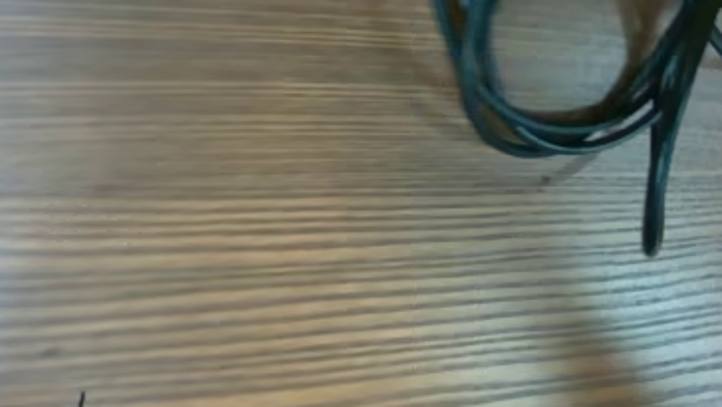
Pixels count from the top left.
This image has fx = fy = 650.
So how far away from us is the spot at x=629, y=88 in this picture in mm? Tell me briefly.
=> About 275 mm.
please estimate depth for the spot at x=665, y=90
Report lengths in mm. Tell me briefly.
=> Maybe 276 mm.
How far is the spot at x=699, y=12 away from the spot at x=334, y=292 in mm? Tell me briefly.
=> Best guess: 192 mm.
